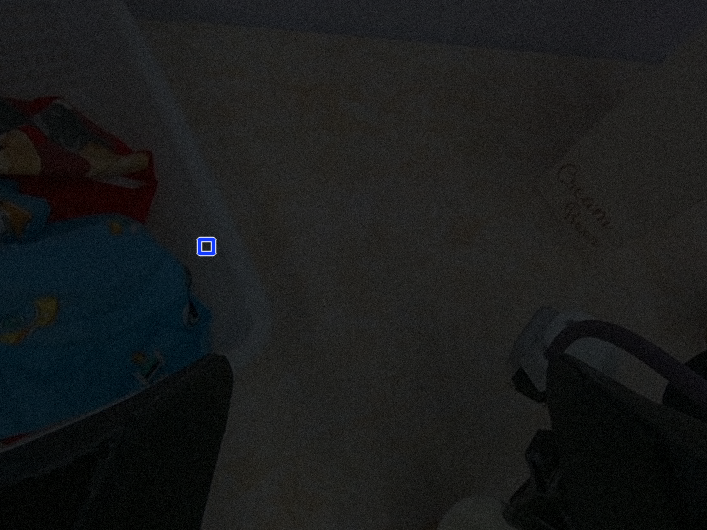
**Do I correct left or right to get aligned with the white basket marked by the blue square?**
left

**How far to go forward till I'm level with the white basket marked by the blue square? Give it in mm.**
217

